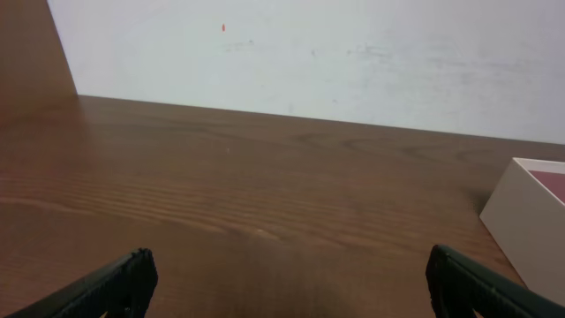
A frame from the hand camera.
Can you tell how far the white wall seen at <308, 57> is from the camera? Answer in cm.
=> 56.3 cm
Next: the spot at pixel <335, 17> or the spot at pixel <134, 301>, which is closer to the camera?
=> the spot at pixel <134, 301>
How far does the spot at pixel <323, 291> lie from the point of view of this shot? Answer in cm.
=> 27.1 cm
